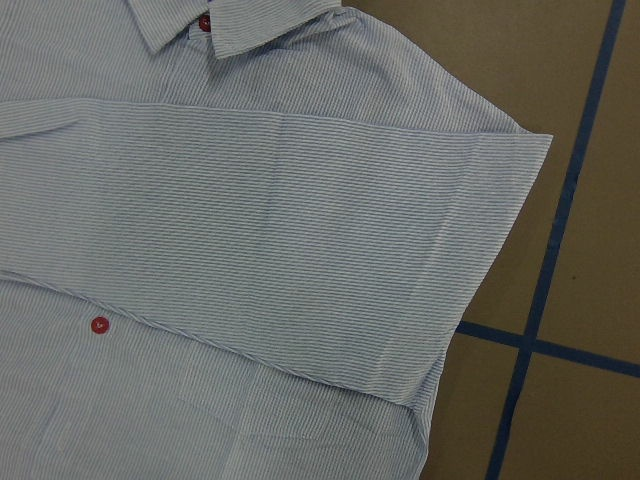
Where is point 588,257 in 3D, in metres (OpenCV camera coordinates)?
(0.203, 0.014, 0.351)

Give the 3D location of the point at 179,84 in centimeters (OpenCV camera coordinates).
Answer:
(-10.6, -11.5, 34.5)

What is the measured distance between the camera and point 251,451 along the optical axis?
0.343 metres

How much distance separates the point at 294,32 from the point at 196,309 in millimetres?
218

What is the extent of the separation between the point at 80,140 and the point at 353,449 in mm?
308

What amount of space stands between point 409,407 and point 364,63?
0.854 ft

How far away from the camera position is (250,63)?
1.132ft

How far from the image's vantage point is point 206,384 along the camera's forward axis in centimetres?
34.1

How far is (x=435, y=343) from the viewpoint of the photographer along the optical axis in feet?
1.105

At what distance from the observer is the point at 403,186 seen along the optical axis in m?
0.346

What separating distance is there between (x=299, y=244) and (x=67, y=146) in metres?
0.187

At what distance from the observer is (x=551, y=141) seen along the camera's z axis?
35.0cm

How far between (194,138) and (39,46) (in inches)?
5.34

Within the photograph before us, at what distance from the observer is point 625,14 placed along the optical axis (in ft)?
1.149

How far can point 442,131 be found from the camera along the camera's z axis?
1.141ft

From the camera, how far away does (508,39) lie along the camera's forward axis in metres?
0.350

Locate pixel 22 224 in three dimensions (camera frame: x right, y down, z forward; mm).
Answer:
(-221, -10, 342)

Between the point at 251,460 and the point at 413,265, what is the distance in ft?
0.616
